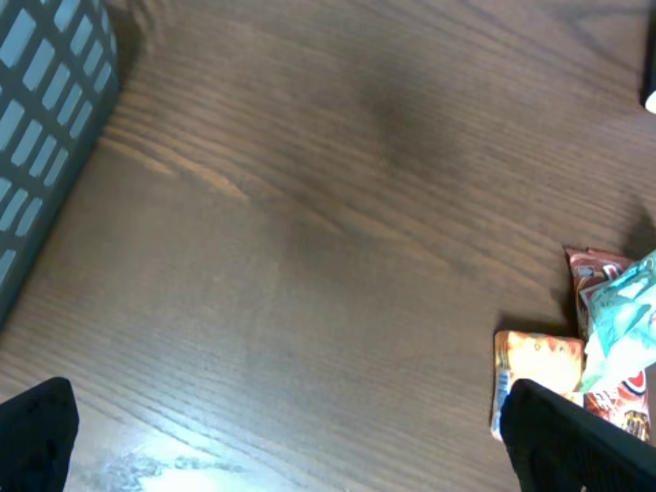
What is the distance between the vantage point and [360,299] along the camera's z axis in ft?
1.10

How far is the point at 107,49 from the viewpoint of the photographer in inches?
11.06

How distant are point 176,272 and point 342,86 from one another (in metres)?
0.20

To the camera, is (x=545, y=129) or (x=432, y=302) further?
(x=545, y=129)

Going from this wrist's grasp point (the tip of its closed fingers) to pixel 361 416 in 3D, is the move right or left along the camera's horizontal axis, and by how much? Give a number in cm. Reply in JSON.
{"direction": "right", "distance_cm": 3.3}

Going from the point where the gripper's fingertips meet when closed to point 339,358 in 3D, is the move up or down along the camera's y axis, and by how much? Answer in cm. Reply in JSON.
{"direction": "down", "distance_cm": 4.9}

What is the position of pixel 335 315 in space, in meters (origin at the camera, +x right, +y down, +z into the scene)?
(0.005, 0.051, 0.332)

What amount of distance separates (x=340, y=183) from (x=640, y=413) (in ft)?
0.86

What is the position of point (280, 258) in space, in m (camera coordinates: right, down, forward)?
(-0.036, 0.010, 0.335)

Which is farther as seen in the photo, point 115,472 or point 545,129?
point 545,129

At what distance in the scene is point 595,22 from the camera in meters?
0.40

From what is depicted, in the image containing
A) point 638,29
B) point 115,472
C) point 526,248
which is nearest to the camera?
point 115,472

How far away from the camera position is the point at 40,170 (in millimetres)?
256

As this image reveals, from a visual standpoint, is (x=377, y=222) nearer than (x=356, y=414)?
No

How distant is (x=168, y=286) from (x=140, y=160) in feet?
0.33

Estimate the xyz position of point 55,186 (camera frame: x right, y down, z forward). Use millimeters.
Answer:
(-185, -40, 285)

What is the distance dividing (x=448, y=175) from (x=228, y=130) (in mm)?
178

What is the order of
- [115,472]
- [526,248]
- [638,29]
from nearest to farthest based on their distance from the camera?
1. [115,472]
2. [526,248]
3. [638,29]

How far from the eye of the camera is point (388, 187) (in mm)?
354

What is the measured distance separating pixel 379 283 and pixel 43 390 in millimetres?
276

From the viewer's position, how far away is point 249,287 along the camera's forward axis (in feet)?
1.08

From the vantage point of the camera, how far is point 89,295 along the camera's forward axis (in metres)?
0.31

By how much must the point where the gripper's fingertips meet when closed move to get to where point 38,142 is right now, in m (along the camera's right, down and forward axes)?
(-0.158, -0.094, 0.147)

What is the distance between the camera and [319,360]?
0.33m

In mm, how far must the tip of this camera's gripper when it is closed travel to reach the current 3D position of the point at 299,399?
238

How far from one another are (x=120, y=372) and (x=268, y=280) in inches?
4.94

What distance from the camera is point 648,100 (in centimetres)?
37.9
